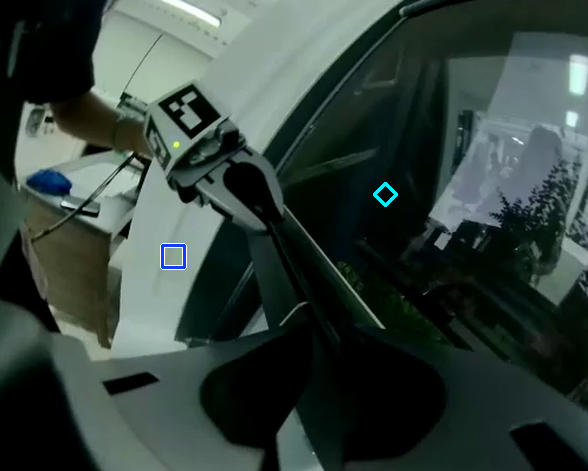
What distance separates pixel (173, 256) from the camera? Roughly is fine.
Roughly 50 cm from the viewpoint.
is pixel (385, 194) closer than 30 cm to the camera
No.
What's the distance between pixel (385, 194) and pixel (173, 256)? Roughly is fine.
Approximately 70 cm.
